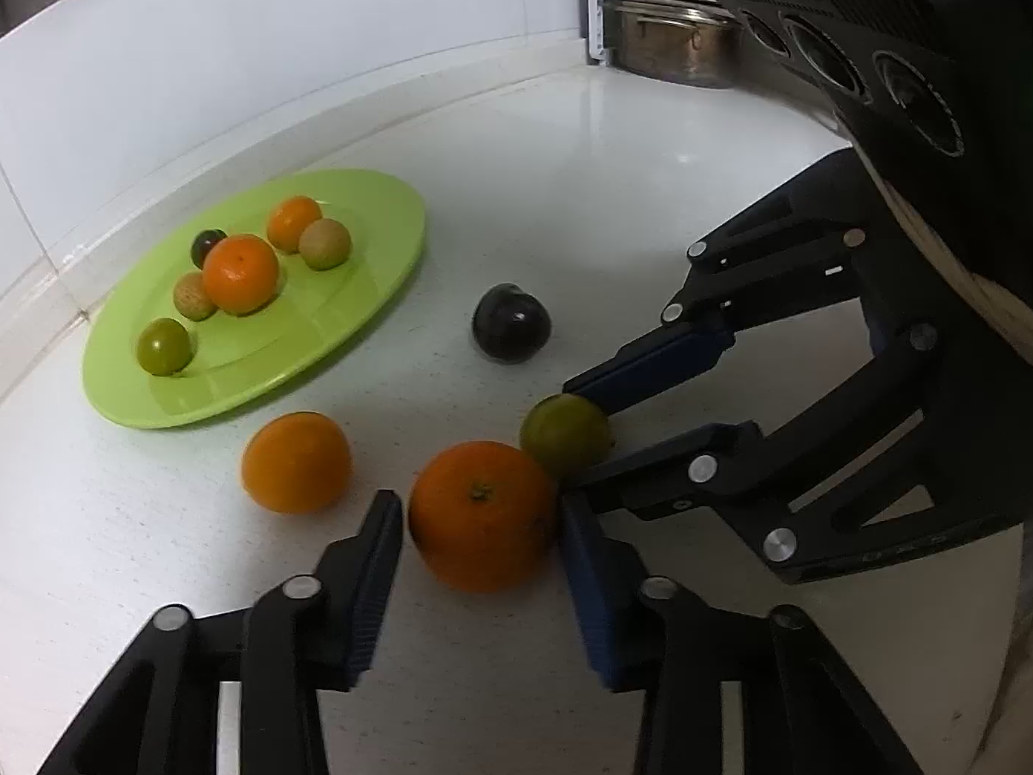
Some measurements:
If the arm reached for the image centre instead of the lime green plate at pixel column 247, row 356, which way would it need to shift to reach the lime green plate at pixel column 247, row 356, left or right? Format: JSON
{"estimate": "left"}
A tool is carried from the orange at pixel column 482, row 500 straight over to the green fruit at pixel column 165, row 343. Does it head right or left in the picture? Format: JSON
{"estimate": "left"}
If the robot grabbed at the view's centre and missed the green fruit at pixel column 165, row 343, which way should the next attempt move, left or right? Format: JSON
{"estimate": "left"}
The lime green plate at pixel column 247, row 356 never gets reached by a sideways scan starting at the image centre if the scan goes which way, left or right? Format: JSON
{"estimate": "right"}
If the true camera distance of the orange at pixel column 482, row 500 were mistakenly recorded as the distance of the green fruit at pixel column 165, row 343, would the recorded value for the green fruit at pixel column 165, row 343 be too low or too high? Format: JSON
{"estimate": "too low"}
